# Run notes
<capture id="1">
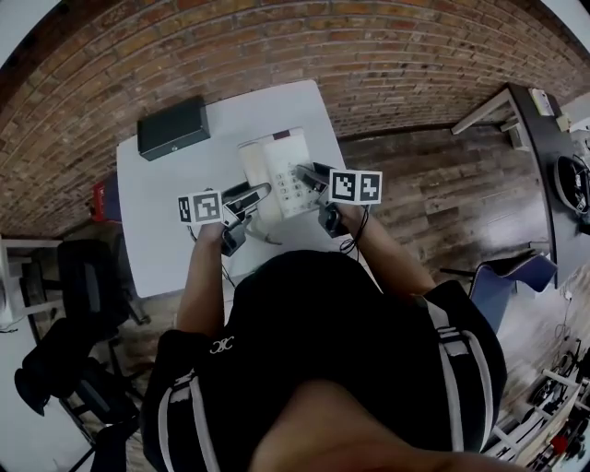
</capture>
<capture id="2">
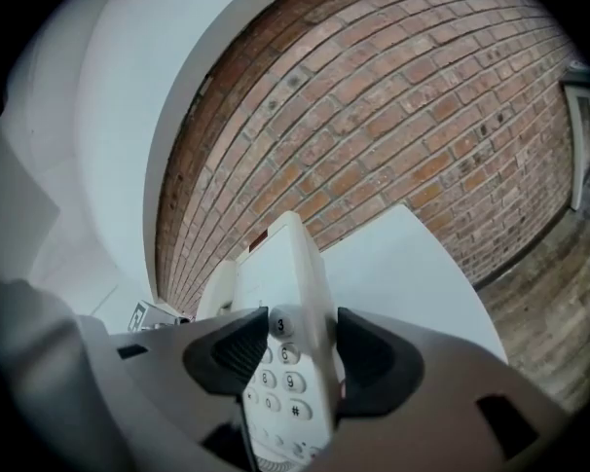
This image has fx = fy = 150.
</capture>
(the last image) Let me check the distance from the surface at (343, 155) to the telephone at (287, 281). 0.380 m
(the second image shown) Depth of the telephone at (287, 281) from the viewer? 0.105 m
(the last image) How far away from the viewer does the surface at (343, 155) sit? 0.356 m
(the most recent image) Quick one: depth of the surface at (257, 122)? 0.359 m
